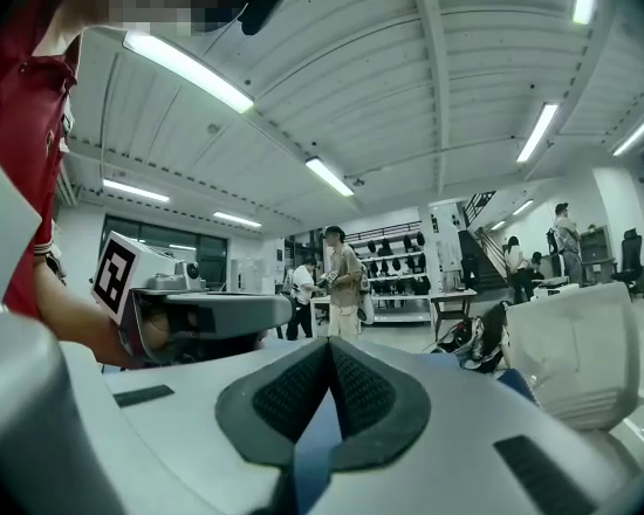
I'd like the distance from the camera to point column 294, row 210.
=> 14.6 feet
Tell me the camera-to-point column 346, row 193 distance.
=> 9.8 feet
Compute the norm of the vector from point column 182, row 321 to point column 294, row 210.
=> 14.9 feet
